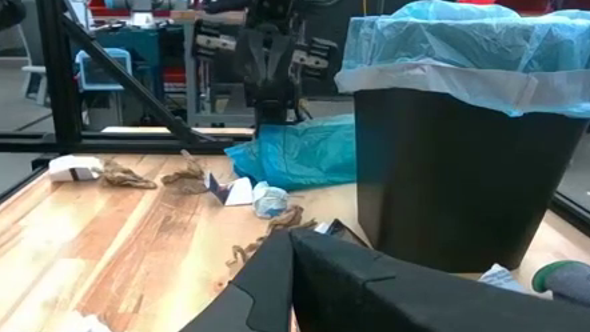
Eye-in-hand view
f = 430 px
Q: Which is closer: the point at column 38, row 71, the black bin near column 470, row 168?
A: black bin near column 470, row 168
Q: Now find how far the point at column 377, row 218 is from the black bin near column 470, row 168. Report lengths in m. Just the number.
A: 0.112
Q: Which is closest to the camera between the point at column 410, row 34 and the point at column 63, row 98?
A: point at column 410, row 34
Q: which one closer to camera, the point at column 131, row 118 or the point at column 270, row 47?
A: point at column 270, row 47
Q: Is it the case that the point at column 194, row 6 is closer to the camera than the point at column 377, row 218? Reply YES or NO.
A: NO
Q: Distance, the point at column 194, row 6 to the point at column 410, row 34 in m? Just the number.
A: 3.974
